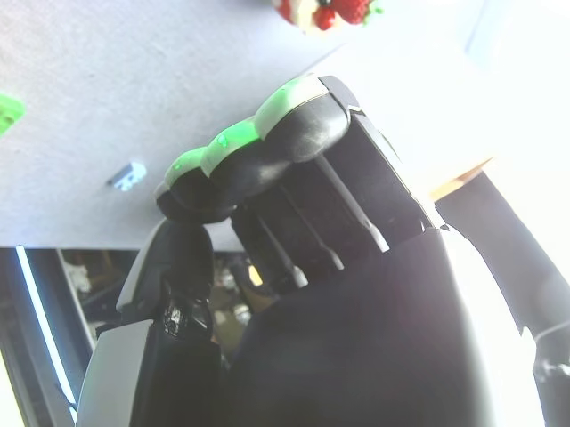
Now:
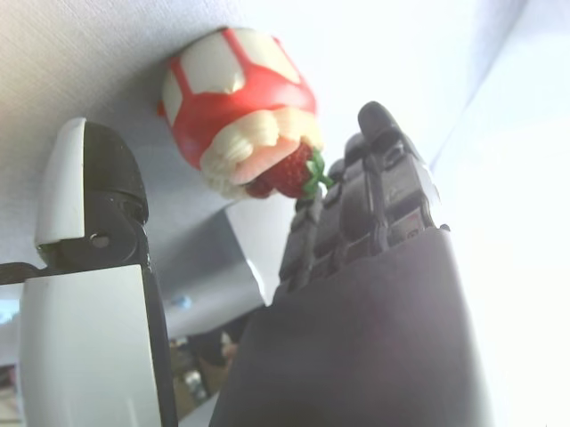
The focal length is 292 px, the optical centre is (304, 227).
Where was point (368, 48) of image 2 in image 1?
out of view
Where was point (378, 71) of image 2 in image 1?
out of view
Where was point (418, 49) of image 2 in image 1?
out of view
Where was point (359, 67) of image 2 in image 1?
out of view
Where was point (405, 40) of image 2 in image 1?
out of view
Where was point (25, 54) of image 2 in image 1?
out of view
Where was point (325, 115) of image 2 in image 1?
out of view
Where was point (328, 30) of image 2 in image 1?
out of view
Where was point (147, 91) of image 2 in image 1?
out of view
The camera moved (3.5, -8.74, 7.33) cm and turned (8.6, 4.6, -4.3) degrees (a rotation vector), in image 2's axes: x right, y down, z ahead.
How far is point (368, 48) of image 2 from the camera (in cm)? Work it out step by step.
Match in image 1: out of view, so can't triangulate
Depth by eye ≈ 16.2 cm
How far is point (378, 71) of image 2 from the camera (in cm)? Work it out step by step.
Match in image 1: out of view, so can't triangulate
Depth by eye ≈ 18.3 cm
